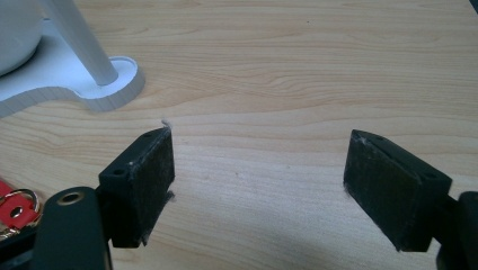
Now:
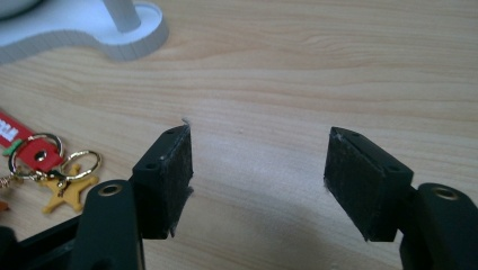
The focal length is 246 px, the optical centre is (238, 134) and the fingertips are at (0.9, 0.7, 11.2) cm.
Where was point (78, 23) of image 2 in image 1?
[61, 79]
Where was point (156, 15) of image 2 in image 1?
[132, 66]
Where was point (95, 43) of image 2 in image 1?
[76, 97]
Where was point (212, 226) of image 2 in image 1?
out of view
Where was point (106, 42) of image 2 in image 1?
[85, 95]
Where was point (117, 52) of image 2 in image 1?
[95, 104]
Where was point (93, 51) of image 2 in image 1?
[74, 104]
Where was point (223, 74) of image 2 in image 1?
[193, 121]
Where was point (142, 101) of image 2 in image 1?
[117, 151]
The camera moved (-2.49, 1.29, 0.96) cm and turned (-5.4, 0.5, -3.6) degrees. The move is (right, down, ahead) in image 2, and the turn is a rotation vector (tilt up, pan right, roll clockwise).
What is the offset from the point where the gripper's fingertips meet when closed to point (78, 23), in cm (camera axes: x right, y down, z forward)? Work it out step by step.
Same point in image 1: (61, 79)
Lens distortion: small
With the camera's turn undone = (61, 79) rotated by (5.4, -0.5, 3.6) degrees = (57, 42)
Parallax in x = 57 - 78 = -21 px
Pixels from centre = 57 - 238 = -181 px
Depth = (focal length · move right - pixels from centre · move ahead) / parallax = (246 · (-2.49) - (-181) · 0.96) / (-21) = (-612.54 - (-173.76)) / (-21) = -438.78 / (-21) = 20.9 cm
Right of the camera ≈ -13.8 cm
Down from the camera ≈ -9.6 cm
Offset = (right, down, depth) - fingertips = (-13.8, -9.6, 20.9) - (0.9, 0.7, 11.2) = (-14.7, -10.3, 9.7) cm
Would closing now pinch that exact spot? no
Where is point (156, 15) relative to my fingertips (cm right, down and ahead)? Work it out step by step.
Same point in image 1: (132, 66)
Lens distortion: small
With the camera's turn undone = (132, 66) rotated by (5.4, -0.5, 3.6) degrees = (131, 33)
Parallax in x = 131 - 156 = -25 px
Pixels from centre = 131 - 238 = -107 px
Depth = (focal length · move right - pixels from centre · move ahead) / parallax = (246 · (-2.49) - (-107) · 0.96) / (-25) = (-612.54 - (-102.72)) / (-25) = -509.82 / (-25) = 20.4 cm
Right of the camera ≈ -6.9 cm
Down from the camera ≈ -10.0 cm
Offset = (right, down, depth) - fingertips = (-6.9, -10.0, 20.4) - (0.9, 0.7, 11.2) = (-7.8, -10.7, 9.2) cm
Would closing now pinch that exact spot? no
